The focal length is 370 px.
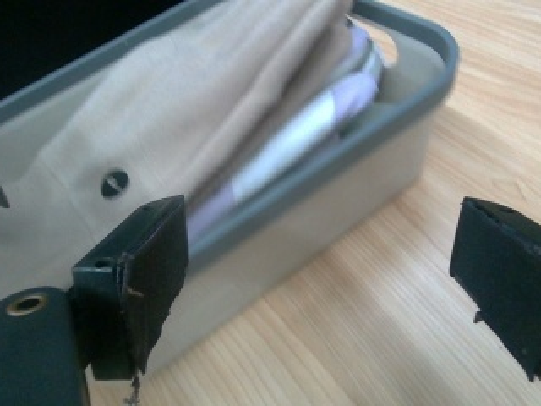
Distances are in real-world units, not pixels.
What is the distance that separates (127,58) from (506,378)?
0.247 metres

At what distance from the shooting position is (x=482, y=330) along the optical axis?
0.184 m

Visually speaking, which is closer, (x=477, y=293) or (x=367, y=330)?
(x=477, y=293)

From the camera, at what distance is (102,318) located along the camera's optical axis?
65 mm

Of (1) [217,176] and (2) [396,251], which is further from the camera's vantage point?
(2) [396,251]

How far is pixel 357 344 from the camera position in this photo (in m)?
0.195

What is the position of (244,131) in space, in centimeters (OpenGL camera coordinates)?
(-1.2, 3.2, -16.7)

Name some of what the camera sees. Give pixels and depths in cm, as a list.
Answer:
- cloth (205, 102): 16.8 cm

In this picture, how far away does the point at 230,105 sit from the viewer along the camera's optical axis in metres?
0.167

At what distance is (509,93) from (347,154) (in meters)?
0.190

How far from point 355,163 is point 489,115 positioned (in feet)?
0.516

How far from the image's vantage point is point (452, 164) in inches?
9.61

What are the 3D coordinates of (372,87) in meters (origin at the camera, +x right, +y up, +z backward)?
(0.056, 0.063, -0.199)

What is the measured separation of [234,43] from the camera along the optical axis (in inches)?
6.92

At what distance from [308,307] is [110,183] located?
0.125 meters

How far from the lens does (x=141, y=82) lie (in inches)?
7.25

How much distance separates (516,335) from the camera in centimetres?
7.3
